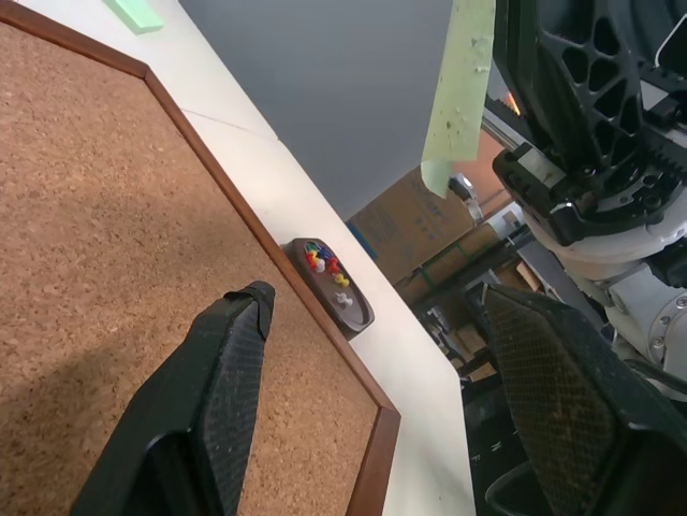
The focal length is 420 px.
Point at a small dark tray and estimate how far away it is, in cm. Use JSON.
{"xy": [332, 286], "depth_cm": 34.2}
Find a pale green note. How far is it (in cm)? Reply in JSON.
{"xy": [459, 76], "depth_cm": 10.5}
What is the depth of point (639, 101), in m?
0.114
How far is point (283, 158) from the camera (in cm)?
52.7
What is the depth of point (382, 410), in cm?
27.3
